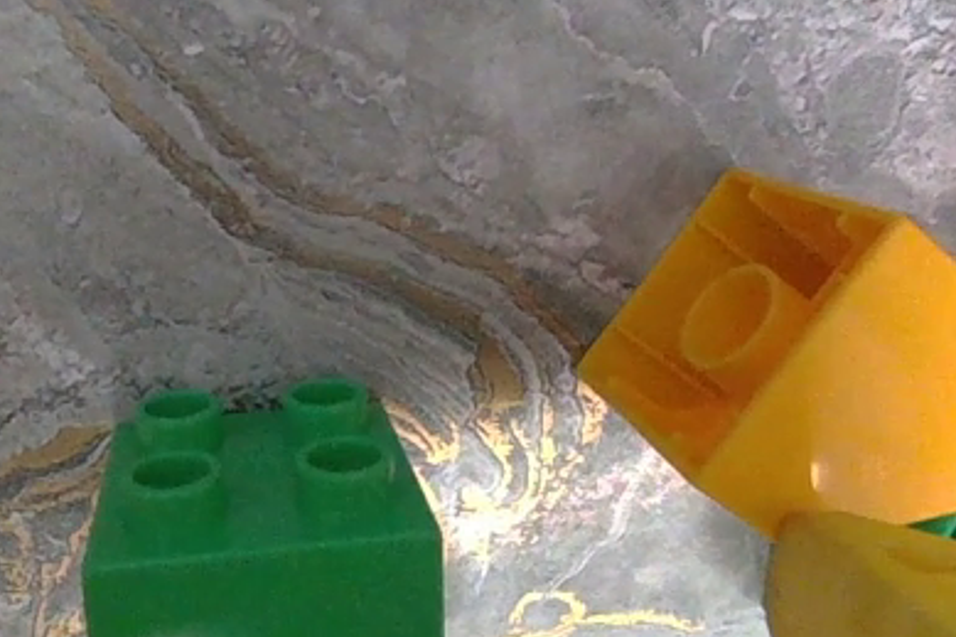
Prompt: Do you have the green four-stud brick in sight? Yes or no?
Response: yes

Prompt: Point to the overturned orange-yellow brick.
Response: 829,365

